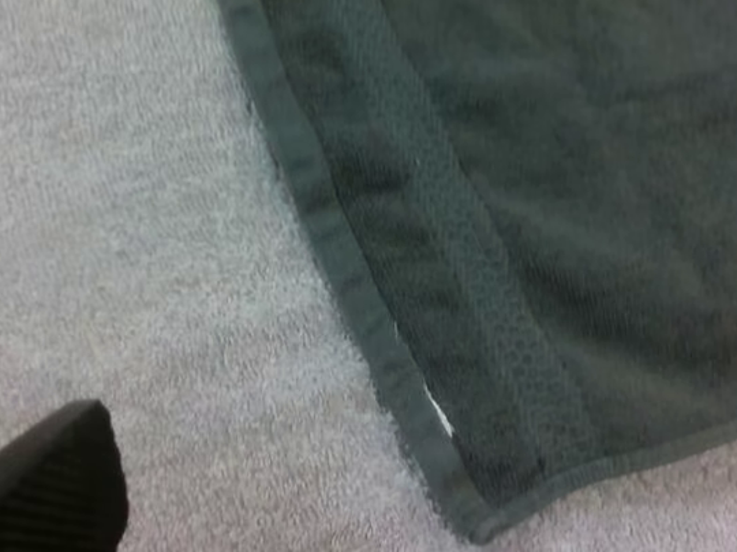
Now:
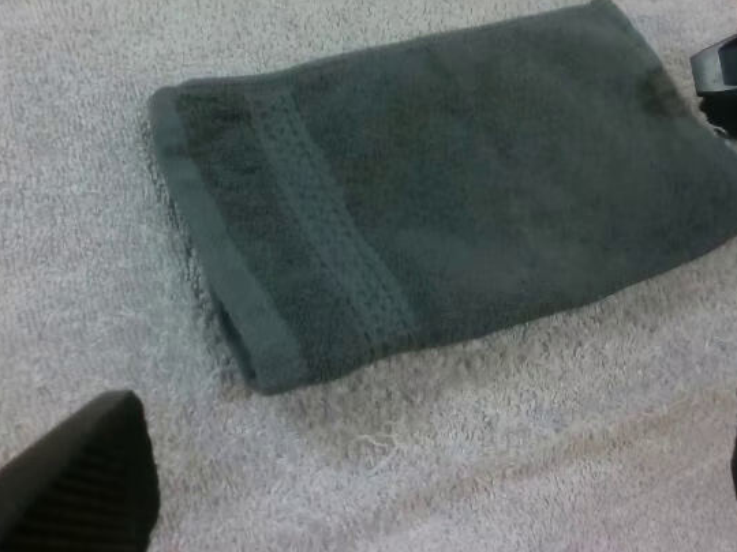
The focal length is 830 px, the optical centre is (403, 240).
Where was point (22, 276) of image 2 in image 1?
[92, 151]
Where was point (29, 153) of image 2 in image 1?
[87, 38]
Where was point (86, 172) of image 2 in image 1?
[142, 52]
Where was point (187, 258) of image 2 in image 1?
[246, 126]
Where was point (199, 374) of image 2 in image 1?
[268, 233]
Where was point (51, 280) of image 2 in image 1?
[119, 154]
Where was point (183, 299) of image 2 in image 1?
[246, 164]
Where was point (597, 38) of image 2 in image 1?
out of view
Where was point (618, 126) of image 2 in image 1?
out of view
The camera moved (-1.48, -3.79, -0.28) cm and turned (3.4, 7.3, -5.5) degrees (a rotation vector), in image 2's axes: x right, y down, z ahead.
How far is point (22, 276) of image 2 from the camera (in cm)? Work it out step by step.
Match in image 1: (92, 151)
Lens distortion: small
Corrected for the turn = (92, 151) rotated by (-3.4, -7.3, 5.5) degrees = (-25, 161)
Parallax in y = 161 − 276 = -115 px
Pixels from centre = 161 − 240 = -79 px
Depth = (focal length × move down − pixels from centre × move ahead) ÷ parallax = (830 × (-3.79) − (-79) × (-0.28)) ÷ (-115) = (-3145.7 − 22.12) ÷ (-115) = -3167.82 ÷ (-115) = 27.5 cm
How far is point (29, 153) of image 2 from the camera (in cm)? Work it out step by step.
Match in image 1: (87, 38)
Lens distortion: small
Corrected for the turn = (87, 38) rotated by (-3.4, -7.3, 5.5) degrees = (-15, 44)
Parallax in y = 44 − 153 = -109 px
Pixels from centre = 44 − 240 = -196 px
Depth = (focal length × move down − pixels from centre × move ahead) ÷ parallax = (830 × (-3.79) − (-196) × (-0.28)) ÷ (-109) = (-3145.7 − 54.88) ÷ (-109) = -3200.58 ÷ (-109) = 29.4 cm
